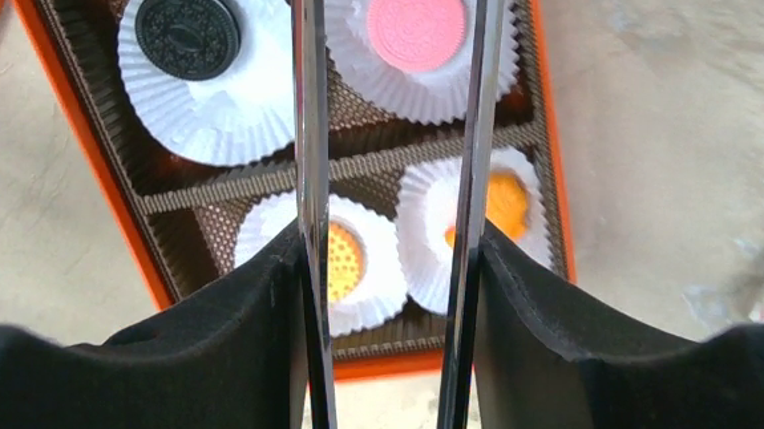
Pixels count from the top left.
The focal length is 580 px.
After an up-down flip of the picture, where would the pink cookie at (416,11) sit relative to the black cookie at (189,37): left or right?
right
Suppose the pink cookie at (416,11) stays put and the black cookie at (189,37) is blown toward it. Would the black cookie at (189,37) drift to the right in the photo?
yes
